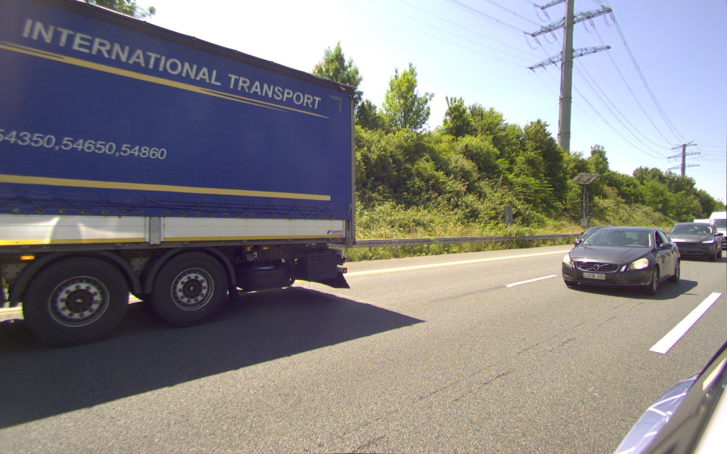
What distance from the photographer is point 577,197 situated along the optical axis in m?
41.8

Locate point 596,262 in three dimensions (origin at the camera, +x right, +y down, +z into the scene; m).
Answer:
(5.33, 0.86, 8.43)

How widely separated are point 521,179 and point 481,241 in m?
17.2

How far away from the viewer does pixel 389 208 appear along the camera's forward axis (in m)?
21.6

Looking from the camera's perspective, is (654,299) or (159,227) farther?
(654,299)

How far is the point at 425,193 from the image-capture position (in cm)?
2634

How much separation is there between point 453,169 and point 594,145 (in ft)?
198

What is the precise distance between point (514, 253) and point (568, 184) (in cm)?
3405

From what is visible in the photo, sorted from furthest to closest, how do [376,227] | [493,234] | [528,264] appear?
1. [493,234]
2. [376,227]
3. [528,264]

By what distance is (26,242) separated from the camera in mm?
4125

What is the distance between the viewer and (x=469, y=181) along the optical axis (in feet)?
99.7

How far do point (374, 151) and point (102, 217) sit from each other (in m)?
21.7

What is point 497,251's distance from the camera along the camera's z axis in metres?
20.2

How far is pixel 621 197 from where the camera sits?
199 feet

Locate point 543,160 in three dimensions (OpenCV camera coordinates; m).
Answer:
(19.73, -6.33, 40.08)

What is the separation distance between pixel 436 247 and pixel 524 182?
854 inches

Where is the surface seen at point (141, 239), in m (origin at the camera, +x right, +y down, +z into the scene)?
(-2.81, 0.21, 4.87)

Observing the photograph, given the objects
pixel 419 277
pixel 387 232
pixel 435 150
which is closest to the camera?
pixel 419 277

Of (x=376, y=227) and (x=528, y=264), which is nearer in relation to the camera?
(x=528, y=264)

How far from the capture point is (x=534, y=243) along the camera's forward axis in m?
25.7

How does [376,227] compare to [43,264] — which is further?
[376,227]

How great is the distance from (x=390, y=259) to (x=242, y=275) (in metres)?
9.50

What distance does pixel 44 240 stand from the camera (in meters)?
4.22
